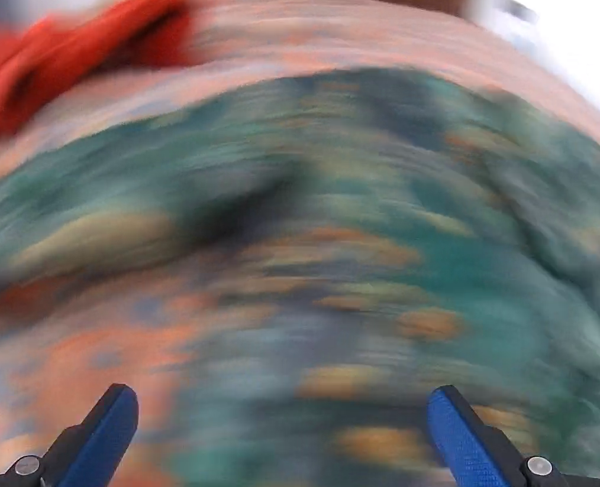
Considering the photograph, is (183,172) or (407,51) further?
(407,51)

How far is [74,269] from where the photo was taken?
217mm

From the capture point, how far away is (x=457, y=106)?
38.1cm

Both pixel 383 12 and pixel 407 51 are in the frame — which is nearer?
pixel 407 51

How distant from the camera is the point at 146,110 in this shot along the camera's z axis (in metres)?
0.34

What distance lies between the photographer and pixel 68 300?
201 millimetres

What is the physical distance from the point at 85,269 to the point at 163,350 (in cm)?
9.1

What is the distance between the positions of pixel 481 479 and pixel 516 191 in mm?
308

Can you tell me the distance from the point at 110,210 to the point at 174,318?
99mm

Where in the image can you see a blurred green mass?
[373,250]

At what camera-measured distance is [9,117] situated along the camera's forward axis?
32.1cm

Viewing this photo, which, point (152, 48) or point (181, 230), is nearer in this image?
point (181, 230)

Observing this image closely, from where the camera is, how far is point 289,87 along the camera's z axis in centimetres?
34.3

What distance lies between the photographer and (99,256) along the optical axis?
224 millimetres

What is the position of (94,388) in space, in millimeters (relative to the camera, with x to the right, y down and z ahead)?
(-109, 75, 162)

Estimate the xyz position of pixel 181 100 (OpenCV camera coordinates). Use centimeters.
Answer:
(-12.1, -15.3, 35.2)

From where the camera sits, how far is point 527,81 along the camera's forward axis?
72.6 cm

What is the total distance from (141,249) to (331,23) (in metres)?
0.78
